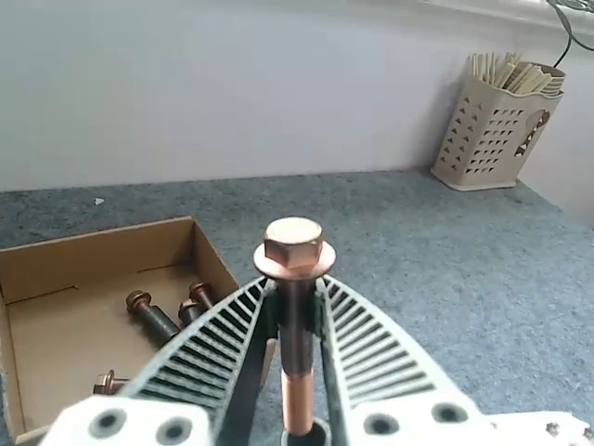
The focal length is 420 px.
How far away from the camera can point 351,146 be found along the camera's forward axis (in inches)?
23.74

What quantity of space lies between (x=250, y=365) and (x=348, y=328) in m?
0.026

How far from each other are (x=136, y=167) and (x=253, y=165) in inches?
5.71

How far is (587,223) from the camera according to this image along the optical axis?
1047mm

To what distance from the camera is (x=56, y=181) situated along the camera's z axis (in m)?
0.453

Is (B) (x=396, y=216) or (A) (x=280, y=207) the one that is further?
(B) (x=396, y=216)

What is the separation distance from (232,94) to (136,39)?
114 mm

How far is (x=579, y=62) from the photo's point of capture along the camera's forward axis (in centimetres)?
67.8

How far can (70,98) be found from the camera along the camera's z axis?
0.412 metres

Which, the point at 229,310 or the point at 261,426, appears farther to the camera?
the point at 261,426

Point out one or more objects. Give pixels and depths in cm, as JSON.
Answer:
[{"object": "copper bolt", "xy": [295, 345], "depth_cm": 12.7}]

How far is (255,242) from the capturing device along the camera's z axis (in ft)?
1.471

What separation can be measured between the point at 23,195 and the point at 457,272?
18.64 inches

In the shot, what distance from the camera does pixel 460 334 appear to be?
39.7 centimetres

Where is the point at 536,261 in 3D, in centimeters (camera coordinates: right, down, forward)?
(30.2, 4.9, 53.0)

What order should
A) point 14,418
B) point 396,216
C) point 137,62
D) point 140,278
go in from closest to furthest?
point 14,418
point 140,278
point 137,62
point 396,216

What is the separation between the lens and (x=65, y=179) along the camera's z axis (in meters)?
0.456

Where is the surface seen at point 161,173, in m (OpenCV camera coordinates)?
(-0.162, -0.059, 0.500)
